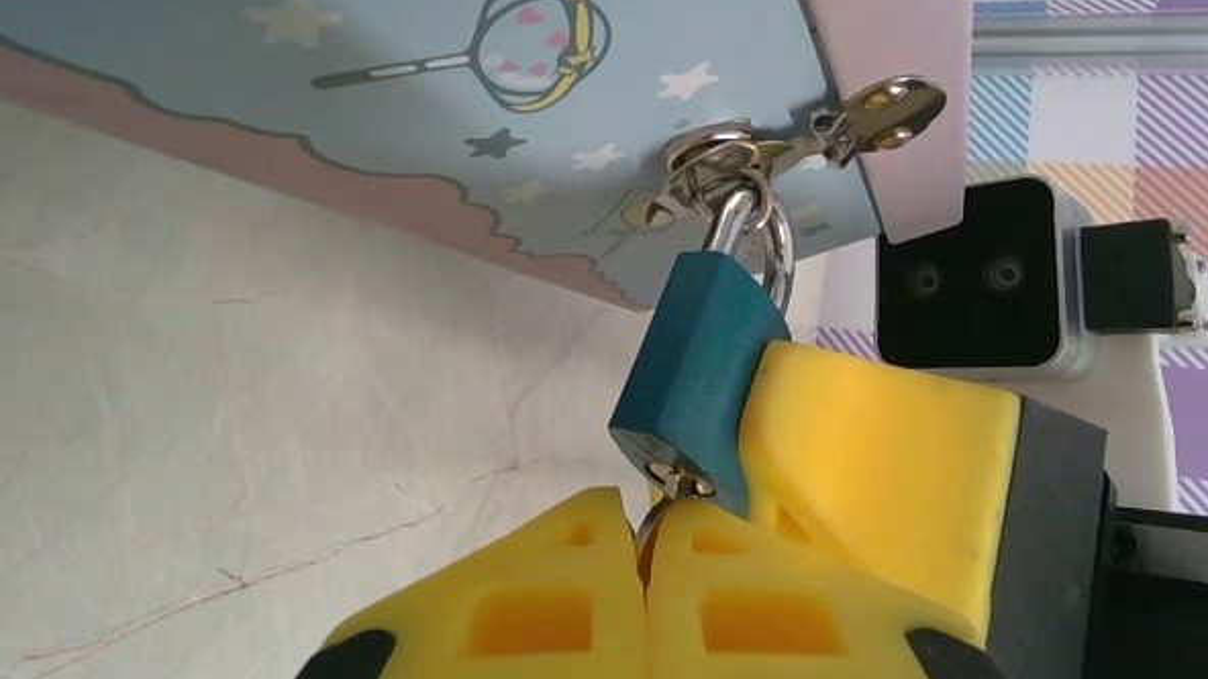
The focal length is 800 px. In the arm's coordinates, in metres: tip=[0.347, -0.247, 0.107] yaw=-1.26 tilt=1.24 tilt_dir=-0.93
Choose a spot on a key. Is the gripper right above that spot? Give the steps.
Key: at (666, 476)
Spot straight below the gripper: (115, 446)
Error right in the image: about 0.000 m
Error up in the image: about 0.009 m, ignoring height (the point only appears below the landing spot because of the viewpoint)
Image right, in the arm's axes = (cos(yaw), sin(yaw)) = (cos(-1.26), sin(-1.26)) = (0.306, -0.952)
Image up, in the arm's axes = (-sin(yaw), cos(yaw)) = (0.952, 0.306)
Move = error right * image right + error up * image up = 0.000 * (0.306, -0.952) + 0.009 * (0.952, 0.306) = (0.009, 0.003) m
New position = tip + move = (0.347, -0.247) + (0.009, 0.003) = (0.356, -0.244) m
Distance to move = sqrt(0.009^2 + 0.003^2) = 0.009 m
Lined up (within 0.02 m)? 0.009 < 0.02, so yes
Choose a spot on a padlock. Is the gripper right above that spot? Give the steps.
Padlock: at (705, 361)
Spot straight below the gripper: (115, 446)
Error right in the image: about 0.000 m
Error up in the image: about 0.023 m
Image right, in the arm's axes = (cos(yaw), sin(yaw)) = (cos(-1.26), sin(-1.26)) = (0.306, -0.952)
Image up, in the arm's axes = (-sin(yaw), cos(yaw)) = (0.952, 0.306)
Move = error right * image right + error up * image up = 0.000 * (0.306, -0.952) + 0.023 * (0.952, 0.306) = (0.022, 0.007) m
New position = tip + move = (0.347, -0.247) + (0.022, 0.007) = (0.369, -0.240) m
Distance to move = sqrt(0.022^2 + 0.007^2) = 0.023 m
Lined up (within 0.02 m)? 0.023 >= 0.02, so no
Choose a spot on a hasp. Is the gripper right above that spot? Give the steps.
Hasp: at (719, 158)
Spot straight below the gripper: (115, 446)
Error right in the image: about 0.018 m
Error up in the image: about 0.044 m
Image right, in the arm's axes = (cos(yaw), sin(yaw)) = (cos(-1.26), sin(-1.26)) = (0.306, -0.952)
Image up, in the arm's axes = (-sin(yaw), cos(yaw)) = (0.952, 0.306)
Move = error right * image right + error up * image up = 0.018 * (0.306, -0.952) + 0.044 * (0.952, 0.306) = (0.047, -0.004) m
New position = tip + move = (0.347, -0.247) + (0.047, -0.004) = (0.394, -0.251) m
Distance to move = sqrt(0.047^2 + (-0.004)^2) = 0.047 m
Lined up (within 0.02 m)? 0.047 >= 0.02, so no
